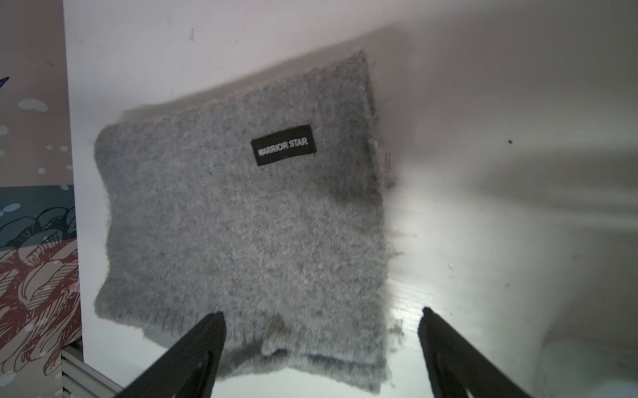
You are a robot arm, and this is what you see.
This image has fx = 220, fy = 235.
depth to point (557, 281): 147 millimeters
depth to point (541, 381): 156 millimeters
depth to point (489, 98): 148 millimeters
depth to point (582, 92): 132 millimeters
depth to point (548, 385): 154 millimeters
